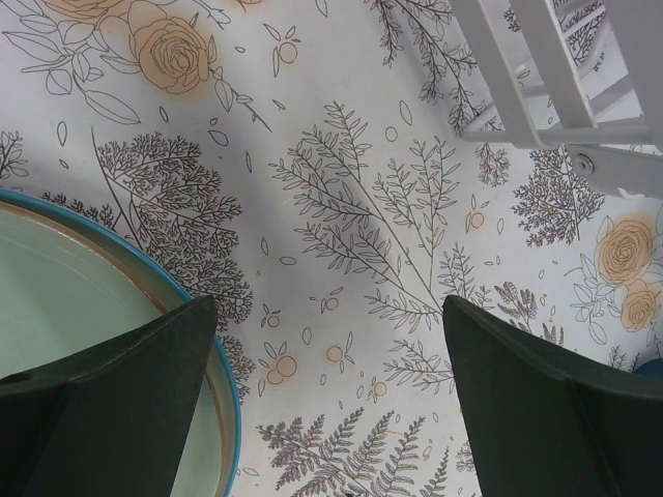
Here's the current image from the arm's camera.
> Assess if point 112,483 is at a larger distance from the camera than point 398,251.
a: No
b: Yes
a: No
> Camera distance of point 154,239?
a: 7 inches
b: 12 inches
a: 7 inches
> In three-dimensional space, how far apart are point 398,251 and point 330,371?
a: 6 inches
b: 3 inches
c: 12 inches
b: 3 inches
